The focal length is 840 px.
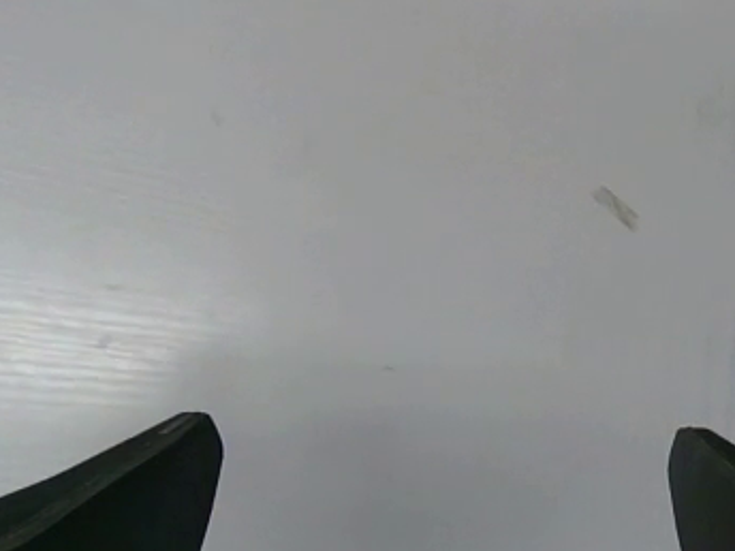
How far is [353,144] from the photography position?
438 mm

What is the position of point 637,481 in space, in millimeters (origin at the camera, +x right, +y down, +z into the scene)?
(151, 115, 447)

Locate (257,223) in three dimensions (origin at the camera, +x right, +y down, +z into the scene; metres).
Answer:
(-0.052, -0.025, 0.424)

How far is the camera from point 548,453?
439mm

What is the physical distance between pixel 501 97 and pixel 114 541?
15.12 inches

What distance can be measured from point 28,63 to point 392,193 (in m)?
0.177

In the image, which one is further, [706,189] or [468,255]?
[706,189]

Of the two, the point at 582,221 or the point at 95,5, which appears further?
the point at 582,221

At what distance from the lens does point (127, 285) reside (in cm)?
40.9

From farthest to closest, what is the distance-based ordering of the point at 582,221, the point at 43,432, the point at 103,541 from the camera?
1. the point at 582,221
2. the point at 43,432
3. the point at 103,541

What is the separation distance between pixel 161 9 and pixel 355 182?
0.401 ft

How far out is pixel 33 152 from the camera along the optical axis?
408mm

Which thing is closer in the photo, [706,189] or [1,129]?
[1,129]

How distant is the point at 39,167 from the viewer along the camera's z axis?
40.8cm

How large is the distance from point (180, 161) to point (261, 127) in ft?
0.140

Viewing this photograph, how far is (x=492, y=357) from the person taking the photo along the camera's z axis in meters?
0.439

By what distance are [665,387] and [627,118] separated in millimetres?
155

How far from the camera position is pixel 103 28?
0.421 m

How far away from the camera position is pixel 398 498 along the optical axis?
1.381 ft

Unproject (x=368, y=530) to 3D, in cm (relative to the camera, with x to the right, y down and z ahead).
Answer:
(0.1, 12.8, 41.6)

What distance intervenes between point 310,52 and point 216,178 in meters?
0.081

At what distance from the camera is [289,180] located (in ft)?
1.410

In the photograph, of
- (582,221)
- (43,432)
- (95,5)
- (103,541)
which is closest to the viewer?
(103,541)
